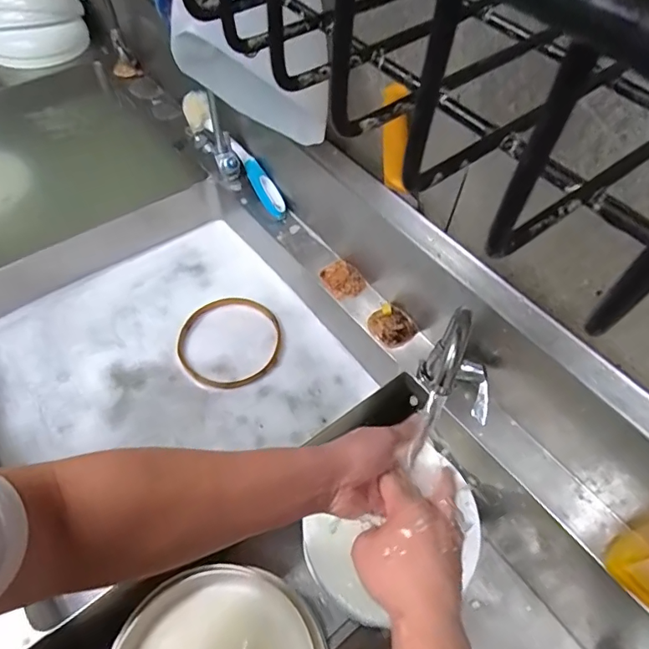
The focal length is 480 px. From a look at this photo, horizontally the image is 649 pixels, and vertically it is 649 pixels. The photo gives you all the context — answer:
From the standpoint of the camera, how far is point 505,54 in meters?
0.145

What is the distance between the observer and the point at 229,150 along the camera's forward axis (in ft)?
2.701

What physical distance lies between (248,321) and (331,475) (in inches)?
16.35

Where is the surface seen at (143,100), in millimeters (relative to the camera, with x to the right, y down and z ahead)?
(-416, -514, 1092)

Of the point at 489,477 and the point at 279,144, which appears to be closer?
the point at 489,477

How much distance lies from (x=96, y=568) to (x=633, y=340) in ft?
1.637

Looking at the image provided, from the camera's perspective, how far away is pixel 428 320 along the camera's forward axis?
2.275 feet

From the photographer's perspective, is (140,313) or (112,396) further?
(140,313)

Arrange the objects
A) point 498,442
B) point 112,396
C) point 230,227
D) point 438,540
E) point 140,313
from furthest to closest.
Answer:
point 230,227 → point 140,313 → point 112,396 → point 498,442 → point 438,540

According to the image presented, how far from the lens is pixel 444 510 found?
462 millimetres

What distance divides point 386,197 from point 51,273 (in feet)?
1.941

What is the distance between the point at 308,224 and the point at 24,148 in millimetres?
817

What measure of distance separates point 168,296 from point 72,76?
659mm

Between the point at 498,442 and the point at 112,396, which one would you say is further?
the point at 112,396

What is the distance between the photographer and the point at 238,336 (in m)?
0.799

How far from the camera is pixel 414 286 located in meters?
0.699

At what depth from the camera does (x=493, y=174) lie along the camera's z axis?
524 mm

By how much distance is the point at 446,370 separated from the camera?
40.2 centimetres

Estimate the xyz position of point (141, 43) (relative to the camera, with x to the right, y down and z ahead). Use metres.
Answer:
(-0.400, -0.616, 1.041)

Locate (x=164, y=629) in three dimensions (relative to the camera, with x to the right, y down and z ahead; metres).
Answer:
(-0.183, 0.349, 0.544)

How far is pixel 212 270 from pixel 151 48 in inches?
21.71

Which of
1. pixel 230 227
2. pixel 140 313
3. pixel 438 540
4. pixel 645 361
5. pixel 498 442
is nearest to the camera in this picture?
pixel 438 540

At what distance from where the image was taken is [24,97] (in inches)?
42.26
